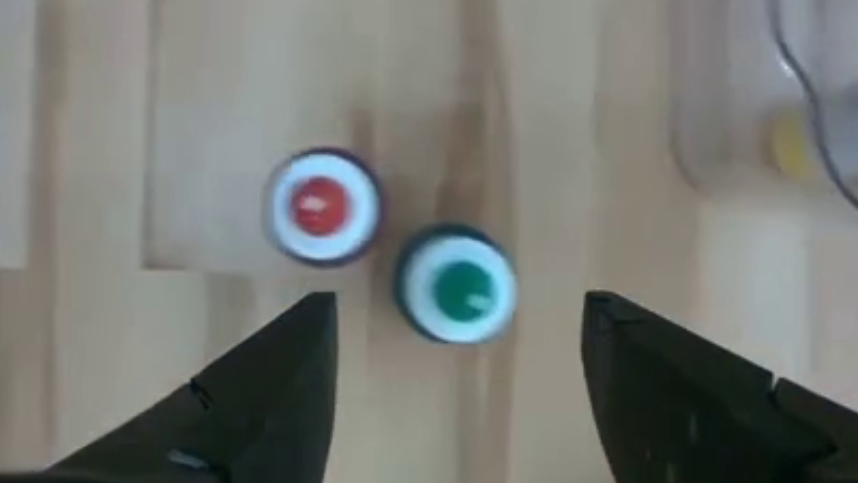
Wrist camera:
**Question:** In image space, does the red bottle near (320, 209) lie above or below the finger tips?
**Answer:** above

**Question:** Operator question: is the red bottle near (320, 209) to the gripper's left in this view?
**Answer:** yes

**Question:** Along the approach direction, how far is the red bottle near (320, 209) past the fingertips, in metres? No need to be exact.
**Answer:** 0.07 metres

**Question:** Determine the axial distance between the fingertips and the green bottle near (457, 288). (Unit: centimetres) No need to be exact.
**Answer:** 6 centimetres

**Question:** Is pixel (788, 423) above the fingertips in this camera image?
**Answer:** no

